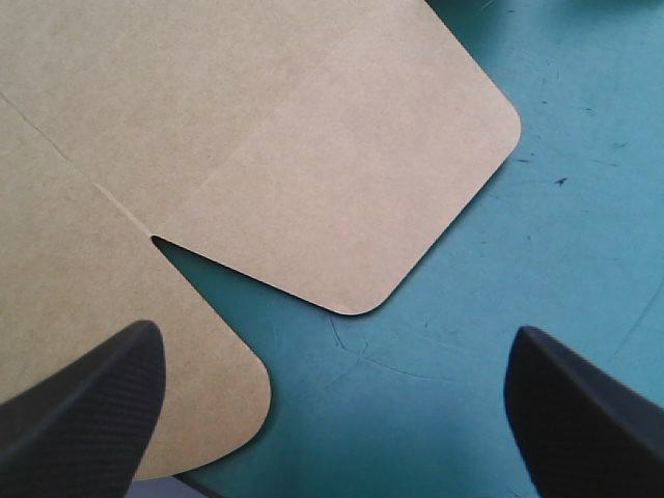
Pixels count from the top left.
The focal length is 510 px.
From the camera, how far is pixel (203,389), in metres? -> ~0.209 metres
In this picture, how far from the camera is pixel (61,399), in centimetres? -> ~8.3 centimetres
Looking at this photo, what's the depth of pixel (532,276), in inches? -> ~8.6 inches
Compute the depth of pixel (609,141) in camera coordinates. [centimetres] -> ~23.9 centimetres
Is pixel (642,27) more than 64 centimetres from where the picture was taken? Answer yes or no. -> No
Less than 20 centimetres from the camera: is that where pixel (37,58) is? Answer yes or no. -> No
